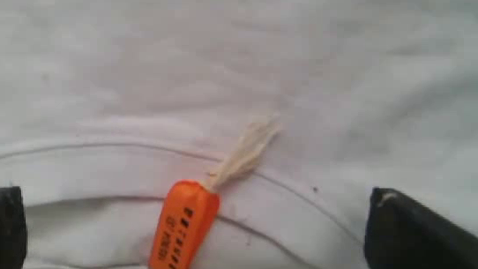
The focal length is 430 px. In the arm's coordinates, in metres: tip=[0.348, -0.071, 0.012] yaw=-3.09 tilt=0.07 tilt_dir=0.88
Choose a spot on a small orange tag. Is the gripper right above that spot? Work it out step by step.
Small orange tag: pixel (182, 229)
Going straight down, the gripper lands at: (202, 180)
Offset right in the picture ≈ -0.006 m
Offset up in the picture ≈ -0.017 m
Picture right, in the arm's axes = (cos(yaw), sin(yaw)) = (cos(-3.09), sin(-3.09)) = (-0.999, -0.052)
Picture up, in the arm's axes = (-sin(yaw), cos(yaw)) = (0.052, -0.999)
Move = offset right * picture right + offset up * picture up = -0.006 * (-0.999, -0.052) + (-0.017) * (0.052, -0.999) = (0.005, 0.017) m
New position = tip + move = (0.348, -0.071) + (0.005, 0.017) = (0.353, -0.054) m
Distance to move = sqrt(0.005^2 + 0.017^2) = 0.018 m
Lined up (within 0.02 m)? 0.018 < 0.02, so yes
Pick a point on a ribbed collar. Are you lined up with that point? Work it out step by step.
Ribbed collar: pixel (91, 162)
Going straight down, the gripper lands at: (202, 180)
Offset right in the picture ≈ -0.038 m
Offset up in the picture ≈ -0.002 m
Picture right, in the arm's axes = (cos(yaw), sin(yaw)) = (cos(-3.09), sin(-3.09)) = (-0.999, -0.052)
Picture up, in the arm's axes = (-sin(yaw), cos(yaw)) = (0.052, -0.999)
Move = offset right * picture right + offset up * picture up = -0.038 * (-0.999, -0.052) + (-0.002) * (0.052, -0.999) = (0.038, 0.004) m
New position = tip + move = (0.348, -0.071) + (0.038, 0.004) = (0.386, -0.067) m
Distance to move = sqrt(0.038^2 + 0.004^2) = 0.038 m
Lined up (within 0.02 m)? 0.038 >= 0.02, so no
